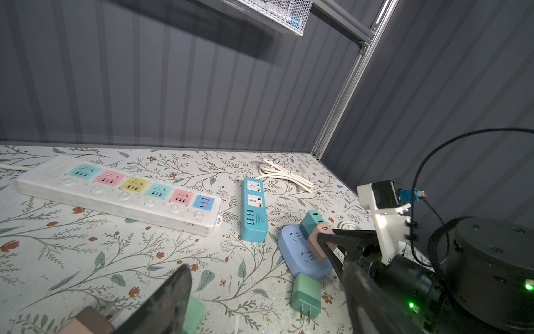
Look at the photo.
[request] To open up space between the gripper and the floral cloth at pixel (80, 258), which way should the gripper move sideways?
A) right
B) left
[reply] A
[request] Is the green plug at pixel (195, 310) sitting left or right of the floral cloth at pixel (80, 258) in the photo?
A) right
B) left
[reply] A
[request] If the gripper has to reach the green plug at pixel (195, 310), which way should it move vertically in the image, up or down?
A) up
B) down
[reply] B
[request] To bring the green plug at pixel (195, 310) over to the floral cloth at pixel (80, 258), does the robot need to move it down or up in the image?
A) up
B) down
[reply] A
